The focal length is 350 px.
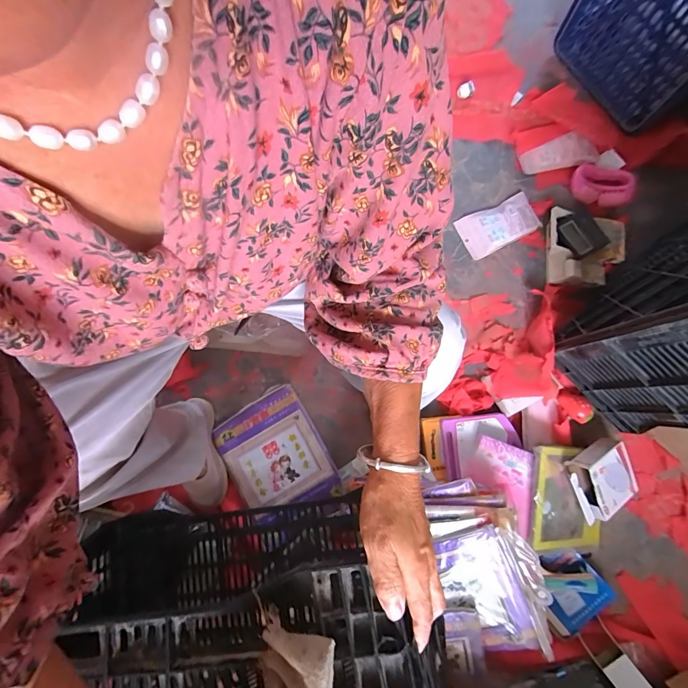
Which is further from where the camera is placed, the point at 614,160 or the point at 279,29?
the point at 614,160

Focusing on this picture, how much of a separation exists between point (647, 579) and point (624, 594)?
0.074 meters

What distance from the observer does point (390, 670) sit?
0.265 meters

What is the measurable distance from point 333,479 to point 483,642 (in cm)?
37.6

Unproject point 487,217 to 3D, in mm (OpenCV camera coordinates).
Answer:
(343, -304, 845)

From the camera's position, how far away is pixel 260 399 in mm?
799

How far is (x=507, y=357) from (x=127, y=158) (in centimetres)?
78.8

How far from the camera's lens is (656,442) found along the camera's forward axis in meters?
0.785

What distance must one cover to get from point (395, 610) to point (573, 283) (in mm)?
820

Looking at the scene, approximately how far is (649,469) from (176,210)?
1044mm

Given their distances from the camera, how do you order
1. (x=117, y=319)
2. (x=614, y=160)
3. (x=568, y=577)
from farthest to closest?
(x=614, y=160), (x=568, y=577), (x=117, y=319)

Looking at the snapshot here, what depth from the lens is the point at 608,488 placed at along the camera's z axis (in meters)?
0.707

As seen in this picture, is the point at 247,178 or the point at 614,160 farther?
the point at 614,160

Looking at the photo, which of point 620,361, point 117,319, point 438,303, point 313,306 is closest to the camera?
point 117,319

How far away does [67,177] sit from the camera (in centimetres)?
15.4

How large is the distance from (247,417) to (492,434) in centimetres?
53.2

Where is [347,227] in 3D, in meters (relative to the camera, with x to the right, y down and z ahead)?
(0.003, -0.093, 0.281)

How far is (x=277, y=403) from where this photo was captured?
79.5 centimetres

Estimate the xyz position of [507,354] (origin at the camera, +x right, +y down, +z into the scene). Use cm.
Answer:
(36.8, 2.4, 79.4)

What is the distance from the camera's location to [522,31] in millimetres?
945

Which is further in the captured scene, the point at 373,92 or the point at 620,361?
the point at 620,361

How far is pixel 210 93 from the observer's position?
15.0cm

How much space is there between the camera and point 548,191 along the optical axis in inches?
33.82
